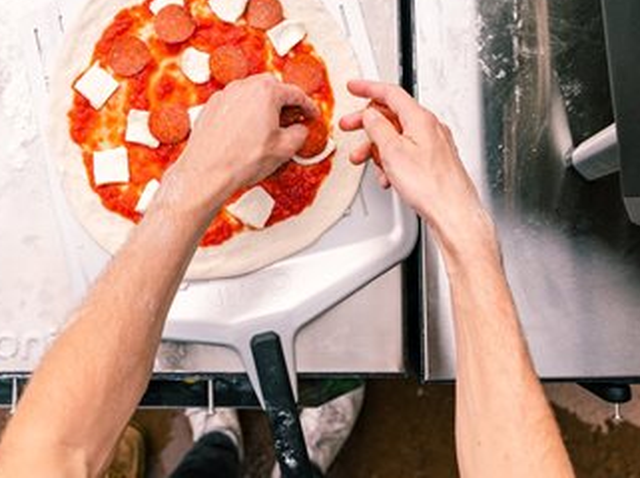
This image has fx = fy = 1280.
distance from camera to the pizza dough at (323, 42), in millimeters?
1188 millimeters
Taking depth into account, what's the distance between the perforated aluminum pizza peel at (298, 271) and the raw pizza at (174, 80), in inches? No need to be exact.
8 inches
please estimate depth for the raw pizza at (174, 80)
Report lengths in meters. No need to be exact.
1.18 meters
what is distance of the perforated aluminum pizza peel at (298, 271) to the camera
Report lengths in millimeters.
1153 millimeters
